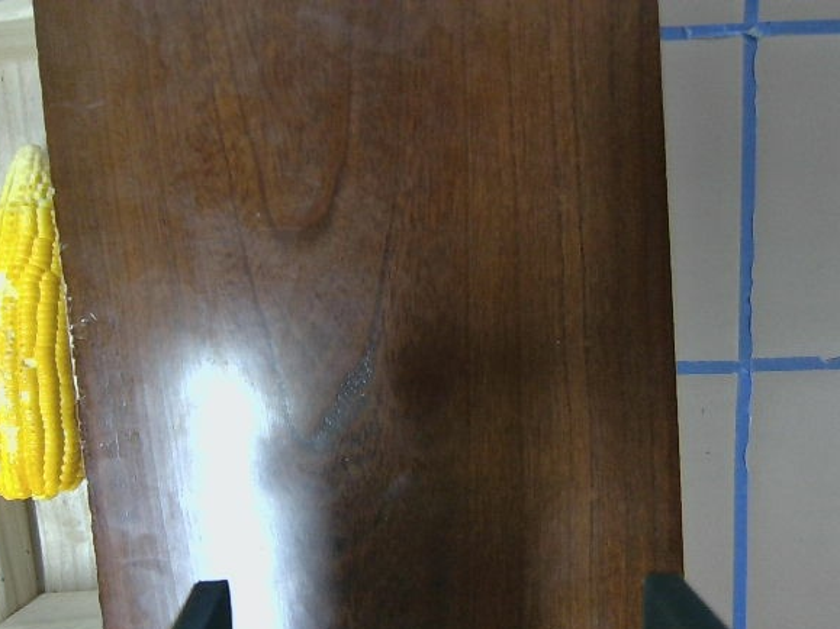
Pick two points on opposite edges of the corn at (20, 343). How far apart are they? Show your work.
True size ≈ 17.2 cm
Edges: (4, 179), (37, 498)
Size in the image = √((37 − 4)² + (498 − 179)²) = 321 px
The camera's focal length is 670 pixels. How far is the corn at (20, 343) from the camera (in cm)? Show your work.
Depth = focal length × true size ÷ size in the image = 670 × 17.2 ÷ 321 = 35.9 cm
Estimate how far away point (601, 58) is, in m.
0.27
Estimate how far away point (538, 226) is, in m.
0.28
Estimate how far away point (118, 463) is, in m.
0.29
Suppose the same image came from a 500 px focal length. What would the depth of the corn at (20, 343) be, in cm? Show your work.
Depth = focal length × true size ÷ size in the image = 500 × 17.2 ÷ 321 = 26.8 cm
